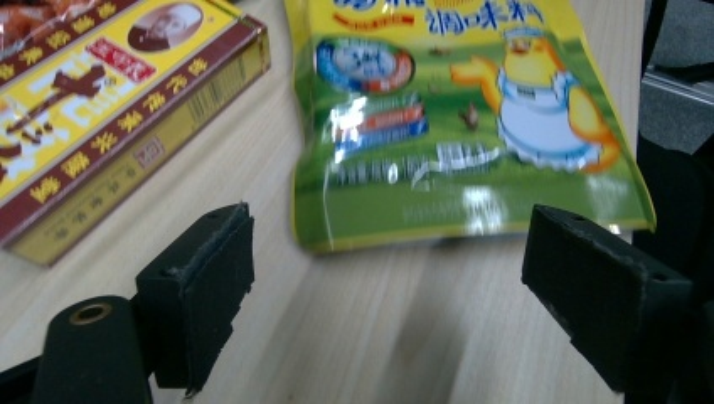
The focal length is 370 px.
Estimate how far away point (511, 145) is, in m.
0.14
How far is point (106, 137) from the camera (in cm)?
12.1
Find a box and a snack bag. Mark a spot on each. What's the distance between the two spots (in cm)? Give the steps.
Box: pixel (115, 88), depth: about 12.9 cm
Snack bag: pixel (462, 128), depth: about 13.8 cm
Difference in the image plane: about 12.7 cm
Depth difference = 13.8 - 12.9 = 0.9 cm
Distance = sqrt(difference in the image plane^2 + depth difference^2) = sqrt(12.7^2 + 0.9^2) = 12.7 cm
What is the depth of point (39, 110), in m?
0.12
